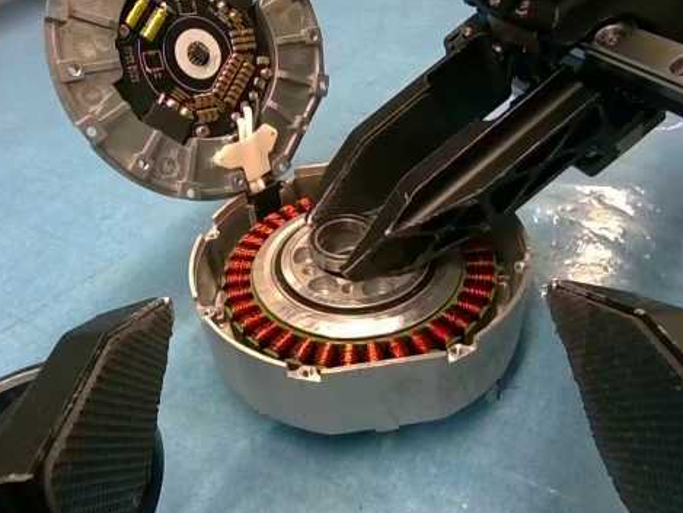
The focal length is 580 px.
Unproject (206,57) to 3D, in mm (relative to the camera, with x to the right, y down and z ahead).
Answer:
(-44, -64, 179)

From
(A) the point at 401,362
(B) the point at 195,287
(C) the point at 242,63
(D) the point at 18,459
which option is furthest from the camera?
(C) the point at 242,63

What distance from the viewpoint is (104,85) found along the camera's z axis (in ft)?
0.518

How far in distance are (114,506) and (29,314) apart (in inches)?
5.78

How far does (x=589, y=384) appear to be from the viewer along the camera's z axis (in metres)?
0.095

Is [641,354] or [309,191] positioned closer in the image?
[641,354]

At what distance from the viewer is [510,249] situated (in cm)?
15.9

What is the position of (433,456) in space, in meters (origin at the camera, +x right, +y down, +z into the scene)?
(0.023, 0.051, 0.148)

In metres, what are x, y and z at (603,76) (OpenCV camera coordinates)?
(0.058, -0.040, 0.128)

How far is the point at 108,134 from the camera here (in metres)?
0.160

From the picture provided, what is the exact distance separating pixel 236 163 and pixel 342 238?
0.148 ft

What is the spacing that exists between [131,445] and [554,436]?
110mm

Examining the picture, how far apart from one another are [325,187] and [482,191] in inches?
2.17

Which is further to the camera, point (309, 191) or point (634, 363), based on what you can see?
point (309, 191)

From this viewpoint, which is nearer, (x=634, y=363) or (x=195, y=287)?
(x=634, y=363)

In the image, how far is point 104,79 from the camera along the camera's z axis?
0.517 ft

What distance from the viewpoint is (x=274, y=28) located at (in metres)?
0.190

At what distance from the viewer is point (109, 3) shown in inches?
6.15

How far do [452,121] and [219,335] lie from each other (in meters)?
0.094

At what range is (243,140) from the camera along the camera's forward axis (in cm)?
18.5

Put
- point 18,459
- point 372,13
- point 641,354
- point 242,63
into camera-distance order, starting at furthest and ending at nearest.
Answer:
point 372,13
point 242,63
point 641,354
point 18,459

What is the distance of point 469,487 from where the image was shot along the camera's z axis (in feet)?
0.465

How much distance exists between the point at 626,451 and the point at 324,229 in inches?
4.05
